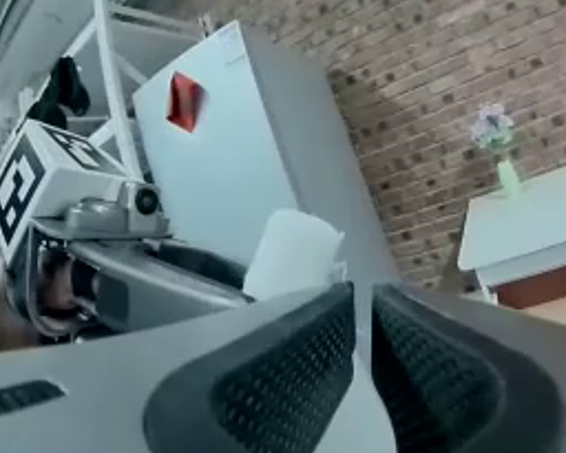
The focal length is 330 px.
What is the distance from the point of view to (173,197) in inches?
45.85

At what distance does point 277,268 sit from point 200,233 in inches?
39.89

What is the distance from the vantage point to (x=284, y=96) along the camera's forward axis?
3.270 ft

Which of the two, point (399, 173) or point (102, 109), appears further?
point (102, 109)

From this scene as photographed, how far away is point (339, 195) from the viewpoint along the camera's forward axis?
1153 millimetres

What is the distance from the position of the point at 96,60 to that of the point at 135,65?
204 mm

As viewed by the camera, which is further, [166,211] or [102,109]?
[102,109]

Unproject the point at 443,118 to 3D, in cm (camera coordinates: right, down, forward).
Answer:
(64.3, -41.3, 119.1)

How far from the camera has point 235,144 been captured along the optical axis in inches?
37.93

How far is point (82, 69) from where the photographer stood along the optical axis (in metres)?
1.428

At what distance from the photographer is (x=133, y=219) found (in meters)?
0.216

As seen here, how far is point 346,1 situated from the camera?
123.5 cm

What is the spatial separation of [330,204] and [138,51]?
1.174 m

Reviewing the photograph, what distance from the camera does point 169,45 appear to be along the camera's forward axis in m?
1.504

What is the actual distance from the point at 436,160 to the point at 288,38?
3.008 ft

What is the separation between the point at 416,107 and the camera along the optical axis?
1.235 meters

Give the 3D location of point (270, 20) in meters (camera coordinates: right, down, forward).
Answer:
(-0.099, -1.003, 1.464)

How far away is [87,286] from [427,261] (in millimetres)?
1450

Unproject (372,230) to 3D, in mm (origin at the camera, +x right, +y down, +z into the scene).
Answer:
(348, 27, 1317)

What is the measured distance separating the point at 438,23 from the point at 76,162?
4.529 feet

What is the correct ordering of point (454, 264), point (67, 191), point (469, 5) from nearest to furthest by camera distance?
point (67, 191) < point (469, 5) < point (454, 264)

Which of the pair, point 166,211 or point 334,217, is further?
point 166,211

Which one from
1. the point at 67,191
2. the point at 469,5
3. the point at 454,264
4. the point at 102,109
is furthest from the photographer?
the point at 102,109
